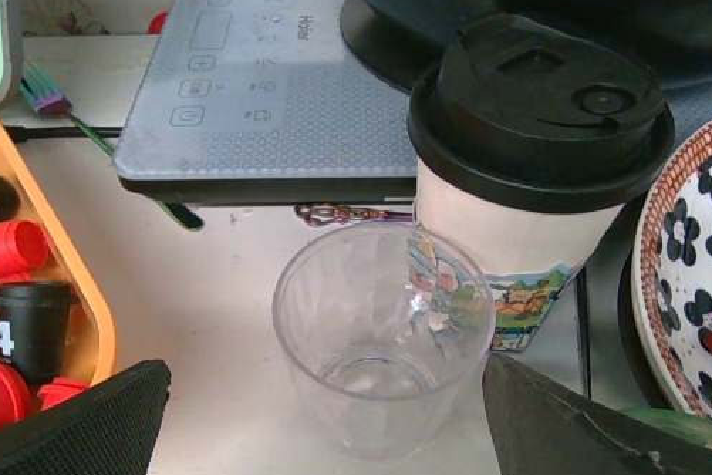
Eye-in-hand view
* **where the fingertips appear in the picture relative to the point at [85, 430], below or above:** above
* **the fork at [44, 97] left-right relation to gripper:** left
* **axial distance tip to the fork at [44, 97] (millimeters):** 267
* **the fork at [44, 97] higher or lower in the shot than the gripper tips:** higher
